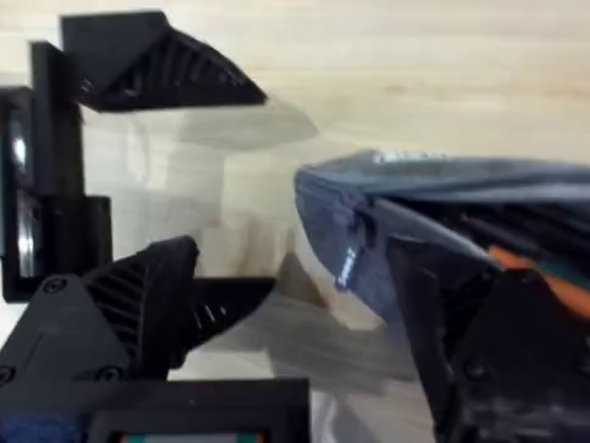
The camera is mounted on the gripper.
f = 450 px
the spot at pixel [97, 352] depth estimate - 0.118 meters
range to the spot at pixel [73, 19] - 0.221 meters
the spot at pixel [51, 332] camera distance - 0.124 meters
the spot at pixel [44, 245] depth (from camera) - 0.213 meters
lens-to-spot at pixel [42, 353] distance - 0.117 meters
